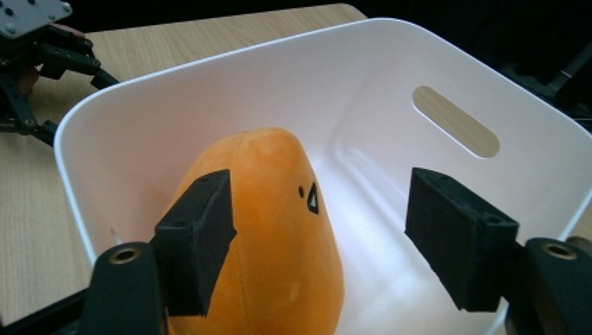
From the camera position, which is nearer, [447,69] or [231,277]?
[231,277]

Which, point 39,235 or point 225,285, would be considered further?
point 39,235

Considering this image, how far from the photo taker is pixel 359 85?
11.40 inches

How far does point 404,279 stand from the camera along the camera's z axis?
0.27m

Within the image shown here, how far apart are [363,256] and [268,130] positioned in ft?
0.56

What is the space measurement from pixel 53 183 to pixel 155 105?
0.586 feet

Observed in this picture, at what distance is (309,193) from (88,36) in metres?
0.43

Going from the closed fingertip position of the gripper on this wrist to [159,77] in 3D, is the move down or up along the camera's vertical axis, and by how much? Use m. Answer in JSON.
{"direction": "up", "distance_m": 0.057}

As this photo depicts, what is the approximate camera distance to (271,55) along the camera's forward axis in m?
0.21

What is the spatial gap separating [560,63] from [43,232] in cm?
233.5

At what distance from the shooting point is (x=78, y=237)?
9.82 inches

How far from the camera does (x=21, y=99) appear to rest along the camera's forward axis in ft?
0.85

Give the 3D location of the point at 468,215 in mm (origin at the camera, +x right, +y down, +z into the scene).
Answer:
(40, 11, 70)

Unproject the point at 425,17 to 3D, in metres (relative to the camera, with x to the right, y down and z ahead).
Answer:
(0.623, -0.721, 1.450)

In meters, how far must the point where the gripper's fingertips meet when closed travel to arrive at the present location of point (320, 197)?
0.06

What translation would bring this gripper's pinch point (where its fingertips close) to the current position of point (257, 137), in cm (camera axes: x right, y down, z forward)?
(-2.8, -2.1, 3.8)

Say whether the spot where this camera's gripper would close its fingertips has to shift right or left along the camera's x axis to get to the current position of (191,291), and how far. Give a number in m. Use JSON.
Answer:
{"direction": "left", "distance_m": 0.031}

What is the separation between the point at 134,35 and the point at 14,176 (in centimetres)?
24.9

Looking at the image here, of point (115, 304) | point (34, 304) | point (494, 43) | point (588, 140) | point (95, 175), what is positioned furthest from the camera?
point (494, 43)

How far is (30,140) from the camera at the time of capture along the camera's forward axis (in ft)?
0.99

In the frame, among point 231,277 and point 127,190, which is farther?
point 127,190

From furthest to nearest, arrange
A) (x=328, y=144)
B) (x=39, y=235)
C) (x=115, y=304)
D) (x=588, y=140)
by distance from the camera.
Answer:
(x=328, y=144) > (x=39, y=235) > (x=588, y=140) > (x=115, y=304)

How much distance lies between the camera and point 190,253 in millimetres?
64

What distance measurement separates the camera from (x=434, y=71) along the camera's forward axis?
256 millimetres

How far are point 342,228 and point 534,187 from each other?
15.1 cm

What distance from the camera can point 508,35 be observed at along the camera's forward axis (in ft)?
4.93

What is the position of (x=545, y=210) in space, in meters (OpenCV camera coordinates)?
(0.168, 0.029, 0.202)
